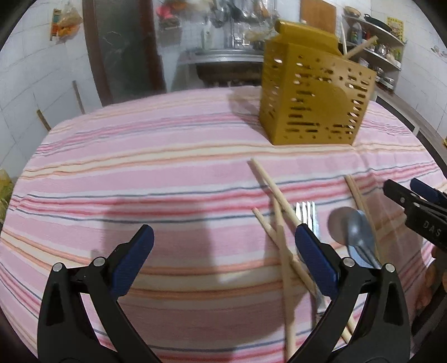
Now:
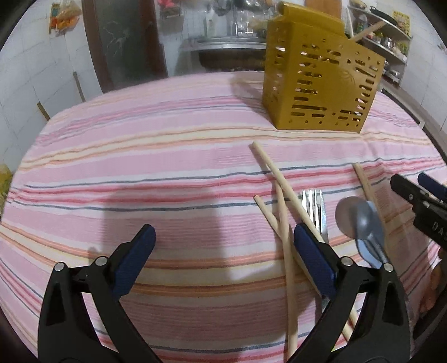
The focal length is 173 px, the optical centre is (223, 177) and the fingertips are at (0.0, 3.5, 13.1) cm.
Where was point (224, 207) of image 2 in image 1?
[224, 219]
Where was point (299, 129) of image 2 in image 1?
[293, 145]
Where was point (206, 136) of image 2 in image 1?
[206, 153]
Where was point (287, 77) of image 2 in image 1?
[282, 95]
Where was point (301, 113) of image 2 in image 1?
[296, 129]
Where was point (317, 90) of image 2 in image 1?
[311, 107]
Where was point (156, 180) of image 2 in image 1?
[160, 194]
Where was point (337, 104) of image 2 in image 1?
[330, 119]
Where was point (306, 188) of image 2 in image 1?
[300, 200]
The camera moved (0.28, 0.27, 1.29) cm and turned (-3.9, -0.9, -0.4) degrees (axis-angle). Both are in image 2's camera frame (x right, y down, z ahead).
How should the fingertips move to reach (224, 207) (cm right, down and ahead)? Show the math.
In image 1: (224, 219)
Lens distortion: small
With the camera's turn undone = (224, 219) rotated by (3.9, 0.9, 0.4) degrees = (226, 207)
Disparity in x = 226 - 224 = 2 px, too small to triangulate
Depth by eye ≈ 13.1 cm
Right of the camera = (x - centre x) × depth / focal length = (224 - 223) × 13.1 / 173 = 0.1 cm
Down from the camera = (y - centre y) × depth / focal length = (207 - 177) × 13.1 / 173 = 2.3 cm
From the fingertips = (right, down, depth) - fingertips = (0.1, 2.3, 13.1) - (0.0, 3.5, 13.1) = (0.1, -1.2, 0.0) cm
Is that point where the fingertips would close? maybe
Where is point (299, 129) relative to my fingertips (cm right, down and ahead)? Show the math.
In image 1: (293, 145)
Lens distortion: too large to triangulate
Depth by eye ≈ 19.3 cm
Right of the camera ≈ 9.3 cm
Down from the camera ≈ -5.9 cm
From the fingertips = (right, down, depth) - fingertips = (9.3, -5.9, 19.3) - (0.0, 3.5, 13.1) = (9.3, -9.4, 6.2) cm
Is that point where the fingertips would close? no
